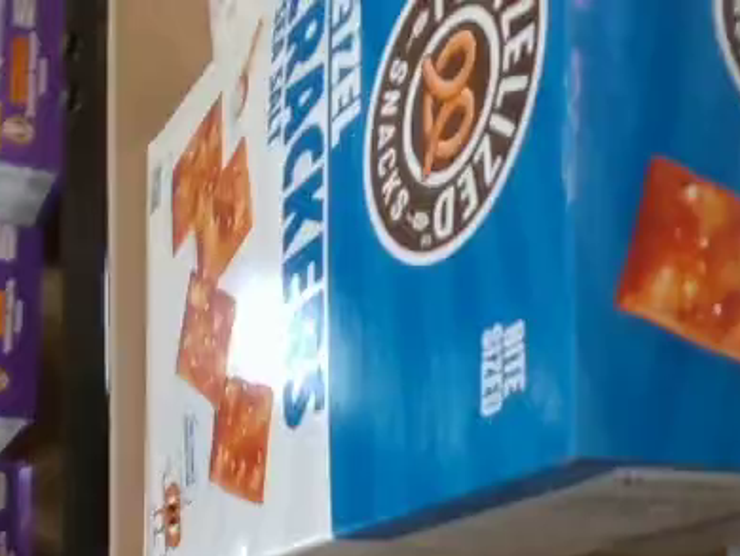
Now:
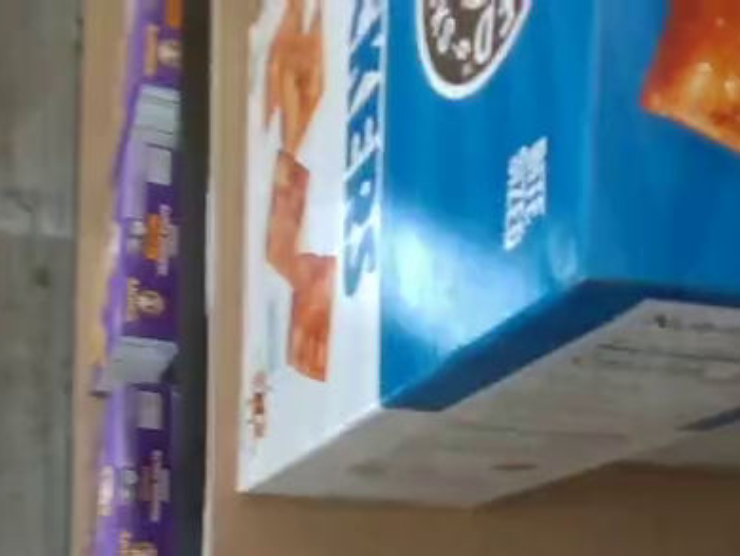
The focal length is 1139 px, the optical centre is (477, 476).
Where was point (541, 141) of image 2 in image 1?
[518, 323]
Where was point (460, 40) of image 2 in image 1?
[415, 212]
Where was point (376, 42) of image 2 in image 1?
[317, 195]
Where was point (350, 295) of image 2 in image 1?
[292, 427]
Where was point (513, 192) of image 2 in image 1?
[488, 364]
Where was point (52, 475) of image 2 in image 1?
out of view
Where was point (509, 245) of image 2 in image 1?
[486, 411]
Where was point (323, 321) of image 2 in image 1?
[258, 446]
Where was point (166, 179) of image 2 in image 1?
[10, 254]
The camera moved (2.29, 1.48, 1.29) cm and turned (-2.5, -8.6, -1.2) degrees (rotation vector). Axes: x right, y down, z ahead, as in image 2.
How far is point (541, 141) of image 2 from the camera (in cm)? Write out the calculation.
Match in image 1: (518, 323)
Lens distortion: small
With the camera's turn undone = (518, 323) rotated by (2.5, 8.6, 1.2) degrees = (696, 272)
Disparity in x = 696 − 541 = 155 px
Pixels from centre = 696 − 477 = 219 px
Depth = (focal length × move right − pixels from centre × move ahead) ÷ disparity = (1139 × 2.29 − 219 × 1.29) ÷ 155 = (2608.31 − 282.51) ÷ 155 = 2325.8 ÷ 155 = 15.0 cm
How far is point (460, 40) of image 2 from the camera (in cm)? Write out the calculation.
Match in image 1: (415, 212)
Lens distortion: small
With the camera's turn undone = (415, 212) rotated by (2.5, 8.6, 1.2) degrees = (593, 158)
Disparity in x = 593 − 460 = 133 px
Pixels from centre = 593 − 477 = 116 px
Depth = (focal length × move right − pixels from centre × move ahead) ÷ disparity = (1139 × 2.29 − 116 × 1.29) ÷ 133 = (2608.31 − 149.64) ÷ 133 = 2458.67 ÷ 133 = 18.5 cm
